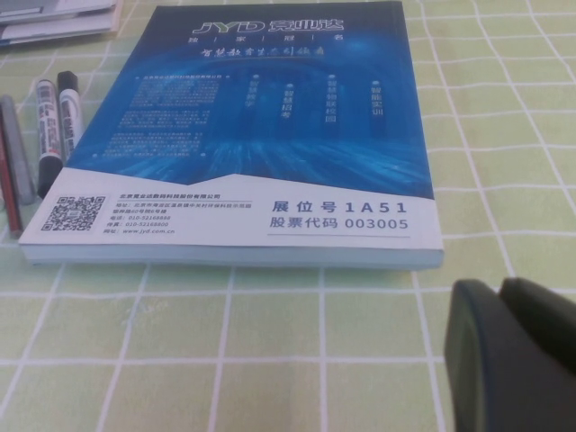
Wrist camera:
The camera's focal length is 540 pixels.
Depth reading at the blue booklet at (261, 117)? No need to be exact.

34 cm

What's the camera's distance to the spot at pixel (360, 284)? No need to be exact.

28 cm

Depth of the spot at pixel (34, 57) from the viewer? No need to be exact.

49 cm

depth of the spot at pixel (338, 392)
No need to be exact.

23 cm

